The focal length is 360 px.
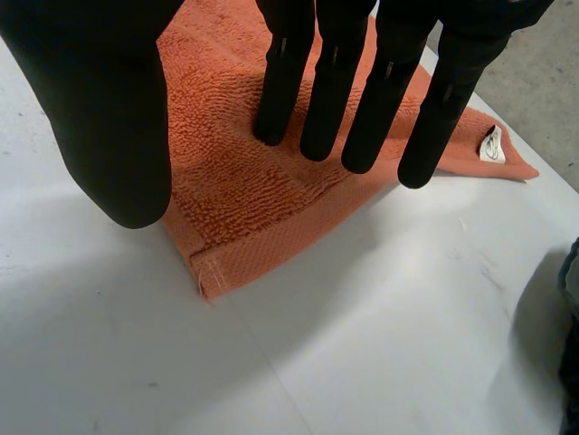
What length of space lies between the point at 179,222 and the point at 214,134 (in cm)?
4.3

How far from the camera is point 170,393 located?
9.0cm

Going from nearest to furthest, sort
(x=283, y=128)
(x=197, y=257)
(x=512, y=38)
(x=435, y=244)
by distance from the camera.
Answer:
(x=197, y=257)
(x=283, y=128)
(x=435, y=244)
(x=512, y=38)

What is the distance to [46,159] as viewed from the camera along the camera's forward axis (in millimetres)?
111

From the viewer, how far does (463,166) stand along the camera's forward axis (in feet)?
0.908

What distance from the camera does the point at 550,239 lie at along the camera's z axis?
291 mm

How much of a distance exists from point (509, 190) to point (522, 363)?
0.191 m

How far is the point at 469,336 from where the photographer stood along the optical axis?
164 mm

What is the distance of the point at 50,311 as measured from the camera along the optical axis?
8.7 cm

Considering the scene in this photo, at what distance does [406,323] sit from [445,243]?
2.89 inches

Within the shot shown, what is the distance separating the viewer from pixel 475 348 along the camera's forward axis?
162 mm

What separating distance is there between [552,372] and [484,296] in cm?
4.8

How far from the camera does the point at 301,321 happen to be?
12.3cm

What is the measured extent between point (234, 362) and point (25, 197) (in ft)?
0.251

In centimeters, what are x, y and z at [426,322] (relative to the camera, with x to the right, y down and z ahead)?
(6.2, 4.7, 15.6)

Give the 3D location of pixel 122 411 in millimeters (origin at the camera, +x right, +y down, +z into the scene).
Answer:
(-38, 46, 83)

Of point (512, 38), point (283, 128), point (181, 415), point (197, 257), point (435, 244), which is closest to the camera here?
point (181, 415)

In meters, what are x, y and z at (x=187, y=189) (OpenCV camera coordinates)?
(-0.034, -0.009, 0.123)

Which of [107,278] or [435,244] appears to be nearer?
[107,278]

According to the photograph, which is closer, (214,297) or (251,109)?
(214,297)

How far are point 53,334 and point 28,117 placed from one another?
0.246ft

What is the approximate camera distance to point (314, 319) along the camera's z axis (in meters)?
0.126

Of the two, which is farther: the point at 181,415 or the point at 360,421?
the point at 360,421
